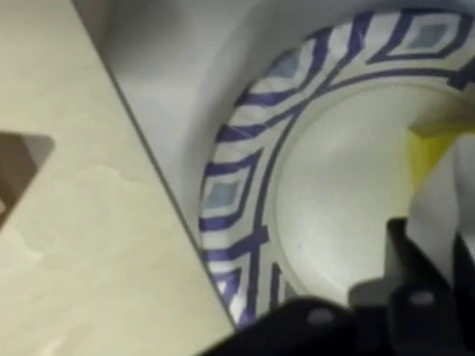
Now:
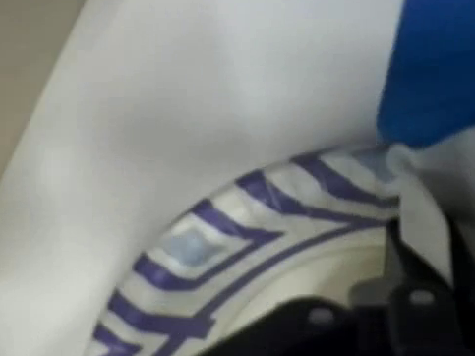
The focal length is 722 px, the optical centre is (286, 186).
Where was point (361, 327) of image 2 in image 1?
on the gripper
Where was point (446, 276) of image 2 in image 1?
on the gripper
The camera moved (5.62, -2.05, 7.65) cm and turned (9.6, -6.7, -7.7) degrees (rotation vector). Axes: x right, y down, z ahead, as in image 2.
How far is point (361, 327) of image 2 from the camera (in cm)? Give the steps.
In image 1: it moves with the camera, so can't triangulate
Depth by eye ≈ 12.7 cm
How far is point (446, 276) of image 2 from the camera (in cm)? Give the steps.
In image 1: it moves with the camera, so can't triangulate
Depth by eye ≈ 13.9 cm
